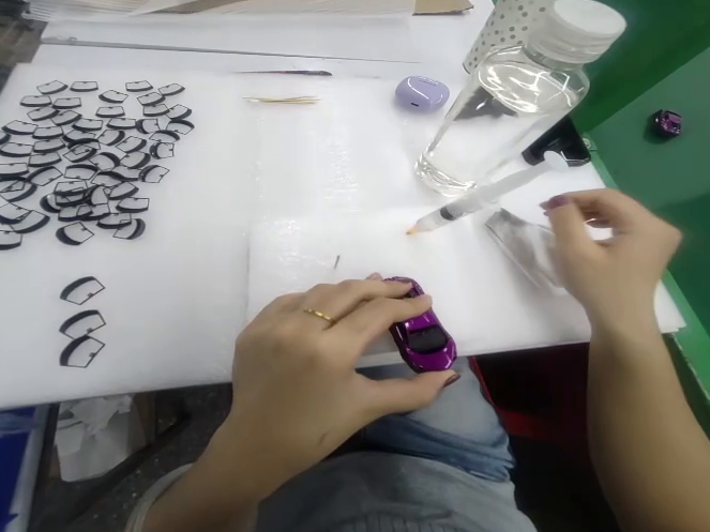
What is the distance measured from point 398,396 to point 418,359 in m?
0.03

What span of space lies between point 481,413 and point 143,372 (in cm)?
35.5

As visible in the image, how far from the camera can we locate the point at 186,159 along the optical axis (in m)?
0.28

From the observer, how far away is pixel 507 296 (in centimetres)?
29.3

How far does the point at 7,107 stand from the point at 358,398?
0.42 metres

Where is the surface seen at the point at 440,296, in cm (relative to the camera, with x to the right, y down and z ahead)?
(7.0, 3.0, 28.5)

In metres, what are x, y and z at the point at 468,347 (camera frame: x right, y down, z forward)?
(0.088, 0.079, 0.275)

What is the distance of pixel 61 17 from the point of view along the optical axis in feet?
1.06

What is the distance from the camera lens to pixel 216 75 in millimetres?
319

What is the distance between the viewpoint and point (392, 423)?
38.3 cm

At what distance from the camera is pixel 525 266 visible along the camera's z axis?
0.29 meters

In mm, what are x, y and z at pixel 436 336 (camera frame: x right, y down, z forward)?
(48, 52, 210)

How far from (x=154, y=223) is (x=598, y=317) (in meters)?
0.33

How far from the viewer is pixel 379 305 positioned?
0.18 meters

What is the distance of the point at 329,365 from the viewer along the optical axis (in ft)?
0.53

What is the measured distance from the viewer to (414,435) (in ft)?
1.25
